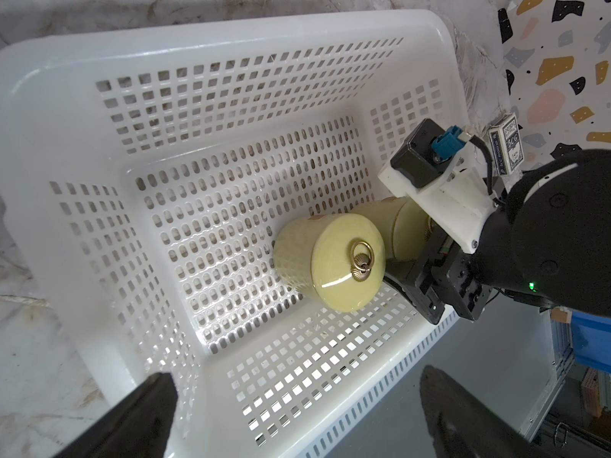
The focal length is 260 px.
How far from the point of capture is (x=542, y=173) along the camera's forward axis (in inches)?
5.62

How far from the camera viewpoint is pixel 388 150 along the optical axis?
0.328 m

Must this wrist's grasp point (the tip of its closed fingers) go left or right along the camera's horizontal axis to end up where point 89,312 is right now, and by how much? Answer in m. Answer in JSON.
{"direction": "left", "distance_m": 0.103}

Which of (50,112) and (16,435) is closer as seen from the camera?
(50,112)

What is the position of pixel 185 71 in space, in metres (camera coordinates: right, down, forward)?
(-0.070, -0.086, 0.151)

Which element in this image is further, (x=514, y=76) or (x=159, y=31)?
(x=514, y=76)

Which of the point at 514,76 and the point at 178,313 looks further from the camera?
the point at 514,76

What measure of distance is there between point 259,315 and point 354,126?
0.239 meters

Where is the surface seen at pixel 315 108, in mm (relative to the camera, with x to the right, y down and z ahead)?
(10, -119, 278)

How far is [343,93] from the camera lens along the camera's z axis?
11.02 inches

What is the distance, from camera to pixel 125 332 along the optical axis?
13.7 centimetres

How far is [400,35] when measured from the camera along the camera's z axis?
0.760 feet

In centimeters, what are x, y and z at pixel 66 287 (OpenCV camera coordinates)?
(-11.2, 2.6, 11.6)

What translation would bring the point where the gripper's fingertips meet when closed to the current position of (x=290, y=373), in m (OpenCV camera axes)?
(-0.012, 0.071, 0.138)

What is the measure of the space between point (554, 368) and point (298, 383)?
0.859 metres

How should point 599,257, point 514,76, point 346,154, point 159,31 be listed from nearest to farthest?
1. point 599,257
2. point 159,31
3. point 346,154
4. point 514,76

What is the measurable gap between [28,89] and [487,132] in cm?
60.2

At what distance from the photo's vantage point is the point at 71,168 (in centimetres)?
14.0

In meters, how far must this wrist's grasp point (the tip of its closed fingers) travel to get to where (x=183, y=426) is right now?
0.119

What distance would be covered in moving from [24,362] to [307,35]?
30.1cm

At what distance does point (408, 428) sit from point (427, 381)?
41.7 centimetres

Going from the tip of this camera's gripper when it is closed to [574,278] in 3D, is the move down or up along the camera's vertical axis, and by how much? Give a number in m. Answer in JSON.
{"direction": "up", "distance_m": 0.034}

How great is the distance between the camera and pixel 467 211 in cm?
19.5

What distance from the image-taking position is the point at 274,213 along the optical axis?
0.278 metres

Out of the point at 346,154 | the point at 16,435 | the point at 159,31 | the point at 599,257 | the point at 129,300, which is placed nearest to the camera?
the point at 599,257

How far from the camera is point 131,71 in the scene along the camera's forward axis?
131 millimetres
